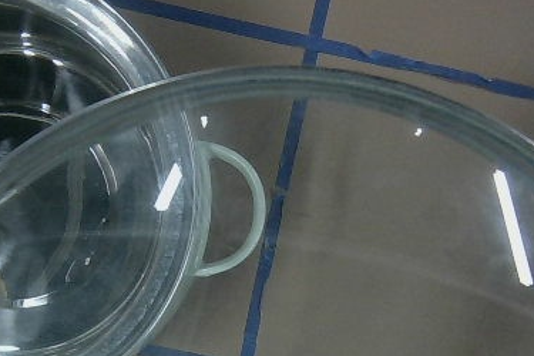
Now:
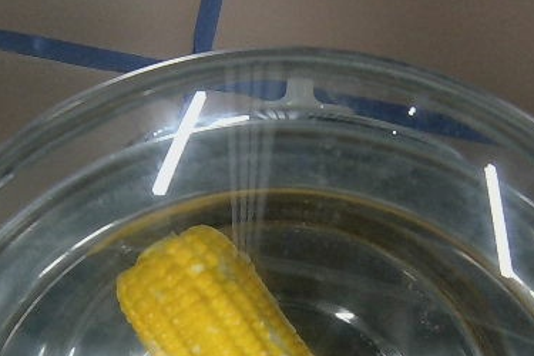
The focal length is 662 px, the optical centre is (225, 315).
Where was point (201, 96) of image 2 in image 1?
out of view
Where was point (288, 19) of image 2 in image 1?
out of view
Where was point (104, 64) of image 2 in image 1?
out of view
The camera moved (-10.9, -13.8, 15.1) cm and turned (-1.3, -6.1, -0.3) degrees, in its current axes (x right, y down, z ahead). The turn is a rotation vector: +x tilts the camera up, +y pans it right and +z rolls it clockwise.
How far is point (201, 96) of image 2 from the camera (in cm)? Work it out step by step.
In image 1: out of view, so can't triangulate
Estimated depth ≈ 19.9 cm
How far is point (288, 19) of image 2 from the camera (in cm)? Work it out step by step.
In image 1: out of view, so can't triangulate
Estimated depth ≈ 30.3 cm
